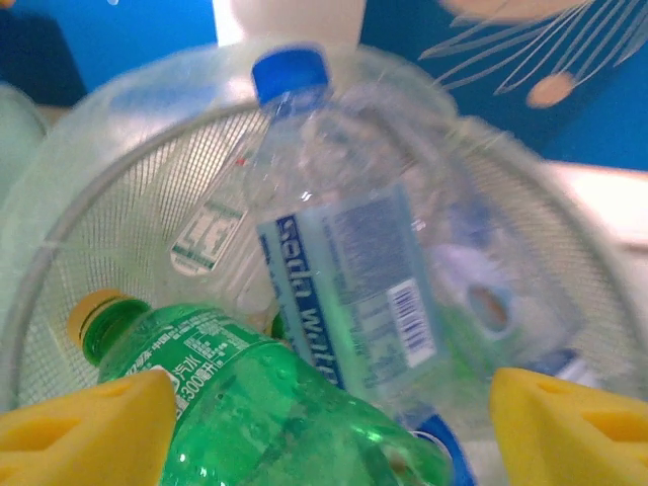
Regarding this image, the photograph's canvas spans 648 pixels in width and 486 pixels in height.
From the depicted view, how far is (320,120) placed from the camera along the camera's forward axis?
0.174m

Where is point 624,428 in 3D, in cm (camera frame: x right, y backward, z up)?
(5.3, -7.0, -3.3)

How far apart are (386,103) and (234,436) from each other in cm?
19.5

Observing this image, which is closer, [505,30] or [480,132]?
[480,132]

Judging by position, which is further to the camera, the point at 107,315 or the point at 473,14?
the point at 473,14

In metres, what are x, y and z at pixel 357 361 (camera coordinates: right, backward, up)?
(0.012, -0.149, -0.045)

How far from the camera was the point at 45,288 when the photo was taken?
159 mm

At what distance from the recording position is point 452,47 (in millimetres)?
343

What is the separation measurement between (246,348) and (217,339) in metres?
0.010

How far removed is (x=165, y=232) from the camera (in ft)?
0.760

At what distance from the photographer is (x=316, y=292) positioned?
0.153 m

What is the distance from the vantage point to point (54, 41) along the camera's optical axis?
359 millimetres

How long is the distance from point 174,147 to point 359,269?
124 mm

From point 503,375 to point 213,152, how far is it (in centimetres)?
19.1

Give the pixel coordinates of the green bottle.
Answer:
(274, 406)

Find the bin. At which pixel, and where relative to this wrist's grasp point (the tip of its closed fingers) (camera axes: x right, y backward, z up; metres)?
(61,263), offset (-0.113, -0.073, 0.026)

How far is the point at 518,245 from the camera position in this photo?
21.4 cm

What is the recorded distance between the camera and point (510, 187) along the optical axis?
0.220 metres

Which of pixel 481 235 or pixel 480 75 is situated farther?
pixel 480 75
